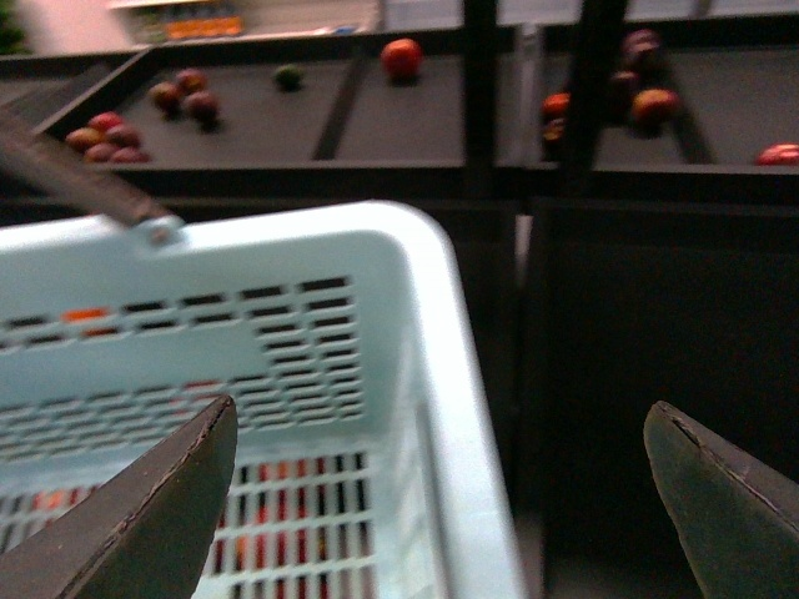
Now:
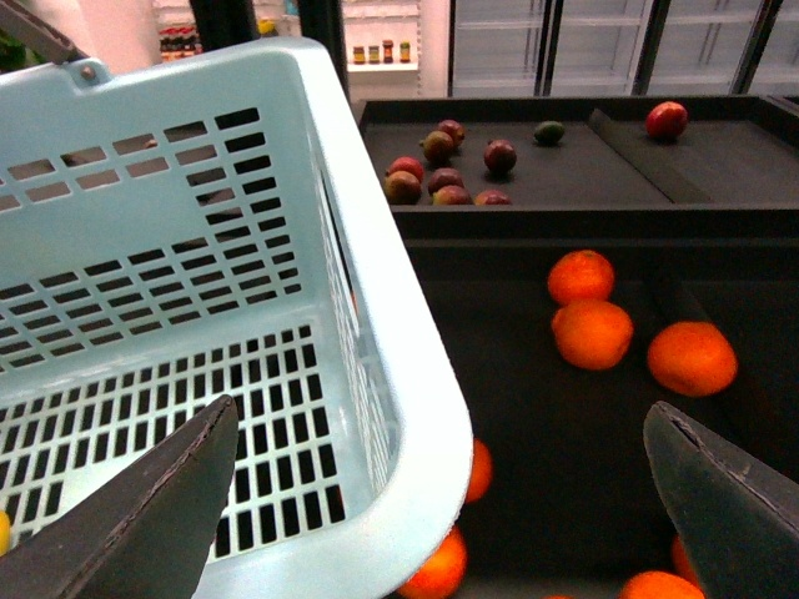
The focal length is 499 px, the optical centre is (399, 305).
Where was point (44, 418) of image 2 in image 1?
hidden
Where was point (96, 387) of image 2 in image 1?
hidden
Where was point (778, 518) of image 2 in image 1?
on the gripper
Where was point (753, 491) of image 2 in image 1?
on the gripper
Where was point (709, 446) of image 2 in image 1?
on the gripper
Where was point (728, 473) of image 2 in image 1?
on the gripper
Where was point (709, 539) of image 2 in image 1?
on the gripper
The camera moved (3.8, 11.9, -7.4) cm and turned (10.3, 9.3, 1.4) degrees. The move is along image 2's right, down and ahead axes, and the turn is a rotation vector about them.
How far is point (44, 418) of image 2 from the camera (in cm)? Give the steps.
In image 1: hidden, so can't triangulate
Depth by eye ≈ 34.5 cm
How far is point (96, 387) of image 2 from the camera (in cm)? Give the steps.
In image 1: hidden, so can't triangulate
Depth by eye ≈ 36.2 cm
